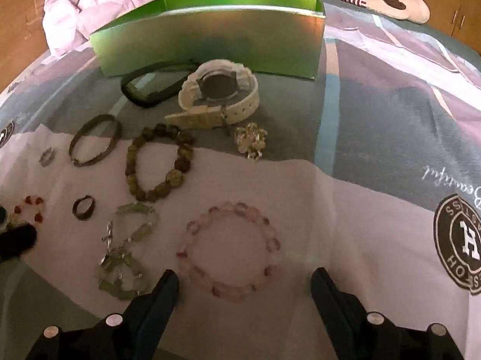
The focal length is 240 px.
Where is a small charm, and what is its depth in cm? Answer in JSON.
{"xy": [249, 137], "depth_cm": 15.7}
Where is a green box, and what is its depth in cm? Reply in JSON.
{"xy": [267, 30], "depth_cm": 16.8}
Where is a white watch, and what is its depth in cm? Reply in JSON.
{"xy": [237, 77], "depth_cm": 17.3}
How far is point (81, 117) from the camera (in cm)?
20.0
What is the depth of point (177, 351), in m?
0.100
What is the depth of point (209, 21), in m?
0.167
